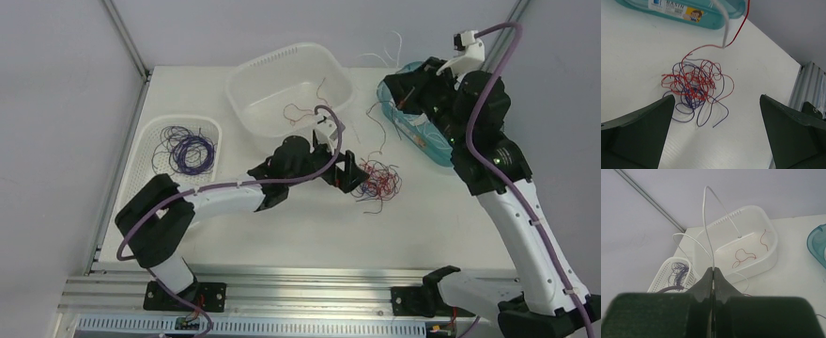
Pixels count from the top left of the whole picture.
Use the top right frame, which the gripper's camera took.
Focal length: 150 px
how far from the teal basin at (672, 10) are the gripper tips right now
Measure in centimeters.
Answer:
29.4 cm.
